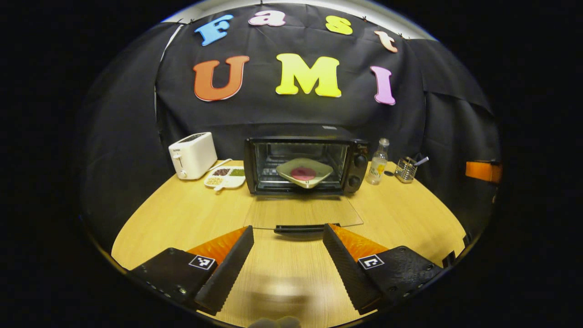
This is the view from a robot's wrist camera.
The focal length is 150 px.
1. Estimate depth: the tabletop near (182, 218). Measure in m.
0.297 m or so.
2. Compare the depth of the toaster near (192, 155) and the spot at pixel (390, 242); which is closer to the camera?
Should be the spot at pixel (390, 242).
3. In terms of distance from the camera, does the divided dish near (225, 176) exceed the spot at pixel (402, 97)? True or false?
False
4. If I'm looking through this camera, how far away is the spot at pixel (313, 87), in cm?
Maybe 63.1 cm.
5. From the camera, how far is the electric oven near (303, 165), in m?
It's 0.476 m away.
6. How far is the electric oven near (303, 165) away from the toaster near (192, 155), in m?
Straight line: 0.394 m.
